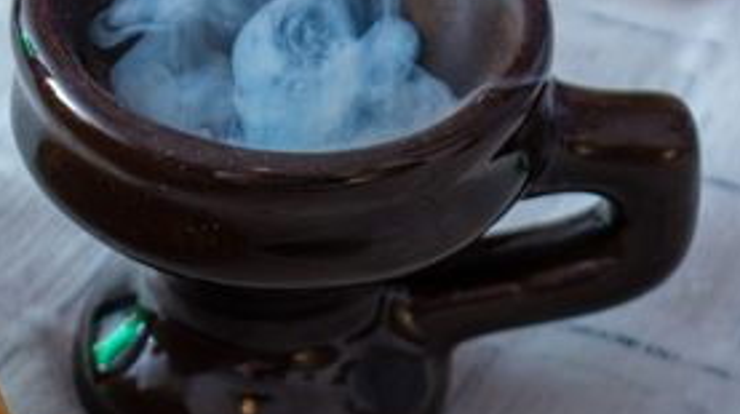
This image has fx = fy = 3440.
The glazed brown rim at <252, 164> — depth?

55.6 centimetres

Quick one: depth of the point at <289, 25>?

60.8 centimetres

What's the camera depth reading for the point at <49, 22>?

58.3 centimetres

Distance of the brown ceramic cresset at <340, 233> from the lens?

56.7 centimetres

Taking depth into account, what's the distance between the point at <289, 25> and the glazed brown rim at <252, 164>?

5.8 centimetres

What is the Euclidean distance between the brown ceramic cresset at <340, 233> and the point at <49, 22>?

6.2 centimetres

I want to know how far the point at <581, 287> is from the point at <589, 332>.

3.9 centimetres

